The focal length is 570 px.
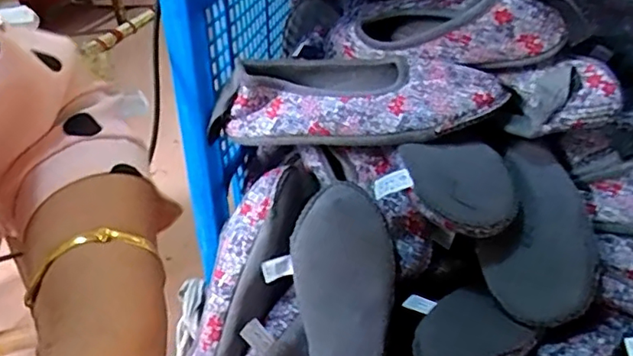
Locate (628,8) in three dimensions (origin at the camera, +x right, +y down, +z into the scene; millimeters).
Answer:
(354, -193, 647)

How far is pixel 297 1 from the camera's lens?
73.1cm

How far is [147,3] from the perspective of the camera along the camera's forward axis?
2.59 meters

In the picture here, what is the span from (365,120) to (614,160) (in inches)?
8.12

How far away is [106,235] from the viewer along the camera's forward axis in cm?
22.1

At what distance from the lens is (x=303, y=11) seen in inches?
28.85

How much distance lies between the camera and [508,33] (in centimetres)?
43.5

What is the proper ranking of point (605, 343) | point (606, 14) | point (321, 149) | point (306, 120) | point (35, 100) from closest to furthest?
point (35, 100) < point (605, 343) < point (306, 120) < point (321, 149) < point (606, 14)

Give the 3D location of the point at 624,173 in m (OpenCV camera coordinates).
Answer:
(0.255, -0.004, 0.470)

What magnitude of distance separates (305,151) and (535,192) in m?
0.23

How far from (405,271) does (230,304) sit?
0.16 metres

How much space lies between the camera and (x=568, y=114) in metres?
0.45

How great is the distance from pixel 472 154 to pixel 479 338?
5.84 inches

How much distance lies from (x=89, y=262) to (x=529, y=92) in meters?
0.41

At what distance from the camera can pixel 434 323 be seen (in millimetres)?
476

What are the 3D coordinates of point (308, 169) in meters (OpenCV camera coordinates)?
(-0.008, -0.008, 0.584)

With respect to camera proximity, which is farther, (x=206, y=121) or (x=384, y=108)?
(x=206, y=121)

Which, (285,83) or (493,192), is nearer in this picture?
(493,192)

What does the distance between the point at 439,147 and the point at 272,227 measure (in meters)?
0.17

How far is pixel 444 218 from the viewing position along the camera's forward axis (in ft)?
1.41

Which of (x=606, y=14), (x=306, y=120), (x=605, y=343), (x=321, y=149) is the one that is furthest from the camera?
(x=606, y=14)

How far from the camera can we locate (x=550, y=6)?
0.43 m

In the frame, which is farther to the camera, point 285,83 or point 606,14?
point 606,14
